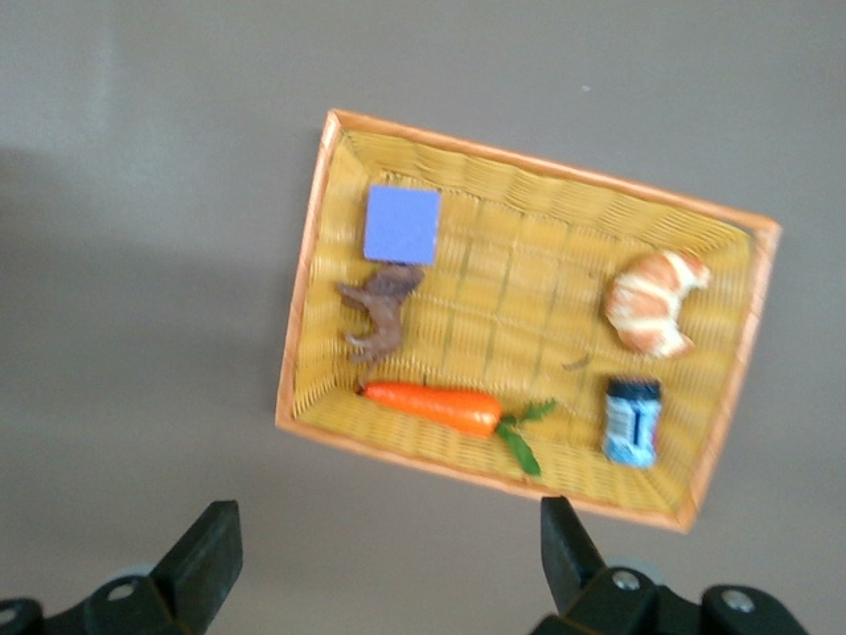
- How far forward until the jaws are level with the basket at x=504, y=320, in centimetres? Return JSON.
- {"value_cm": 34.1}
